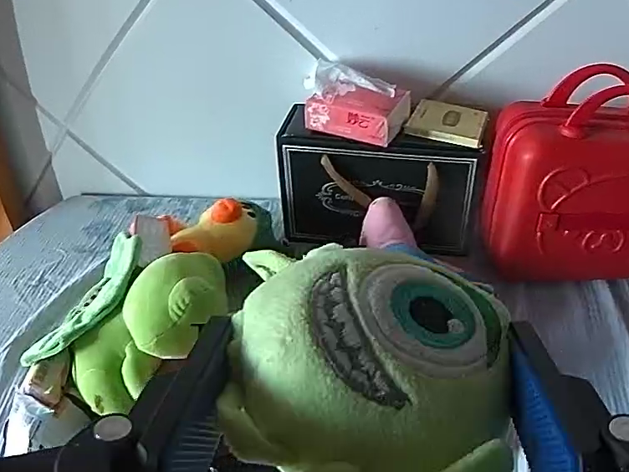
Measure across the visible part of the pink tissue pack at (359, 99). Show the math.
Actual size ≈ 8.8 cm
Opposite edges: (347, 138), (367, 76)
Size in pixels = √((367 - 347)² + (138 - 76)²) = 65 px
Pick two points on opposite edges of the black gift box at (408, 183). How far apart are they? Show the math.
Actual size ≈ 27.9 cm
Opposite edges: (278, 173), (480, 189)
Size in pixels = √((480 - 278)² + (189 - 173)²) = 203 px
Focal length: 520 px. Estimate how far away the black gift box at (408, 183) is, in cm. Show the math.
Distance = focal length · actual size / size in pixels = 520 · 27.9 / 203 = 71.5 cm
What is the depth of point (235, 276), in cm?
65.0
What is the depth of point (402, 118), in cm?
68.0
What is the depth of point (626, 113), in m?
0.633
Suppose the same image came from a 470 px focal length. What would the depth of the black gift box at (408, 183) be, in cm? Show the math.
Distance = focal length · actual size / size in pixels = 470 · 27.9 / 203 = 64.6 cm
